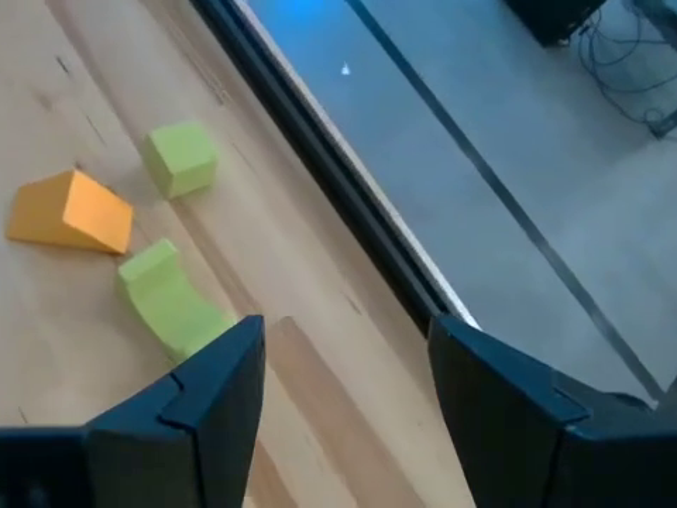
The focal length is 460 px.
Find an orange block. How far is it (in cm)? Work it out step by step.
Pixel: (69, 212)
Edges: (66, 246), (76, 169)
Span in the image = √((76 - 66)² + (246 - 169)²) = 78 px
True span ≈ 3.9 cm
Distance from the camera = focal length × true span / span in the image = 460 × 3.9 / 78 = 23.0 cm
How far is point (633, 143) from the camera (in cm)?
234.2
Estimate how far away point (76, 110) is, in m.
0.272
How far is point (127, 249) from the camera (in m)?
0.250
